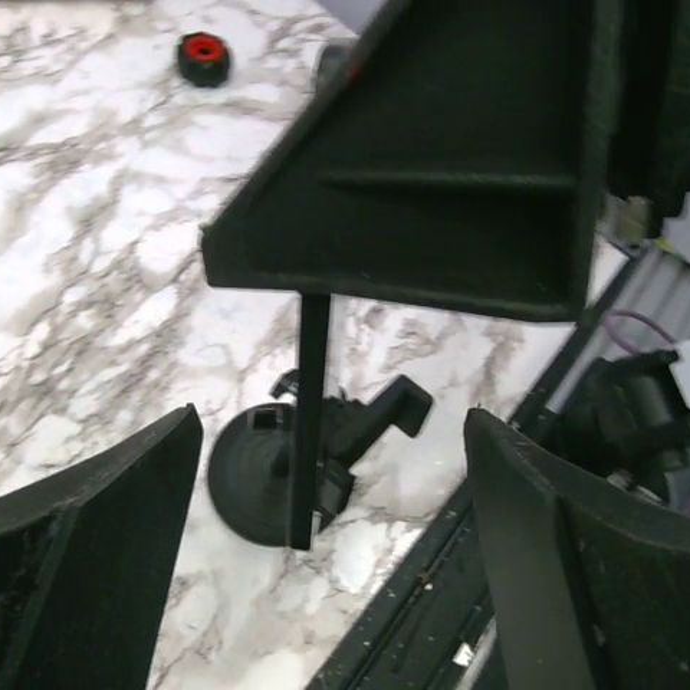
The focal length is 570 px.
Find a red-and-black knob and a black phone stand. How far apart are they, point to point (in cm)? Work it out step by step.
Red-and-black knob: at (201, 58), depth ≈ 57.7 cm
Black phone stand: at (273, 475), depth ≈ 42.8 cm
Difference across the image ≈ 40.9 cm
Depth difference = 57.7 − 42.8 = 14.9 cm
Distance = √(difference across the image² + depth difference²) = √(40.9² + 14.9²) = 43.5 cm
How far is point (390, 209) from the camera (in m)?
0.107
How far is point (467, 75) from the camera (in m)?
0.093
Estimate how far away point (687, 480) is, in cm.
54.1
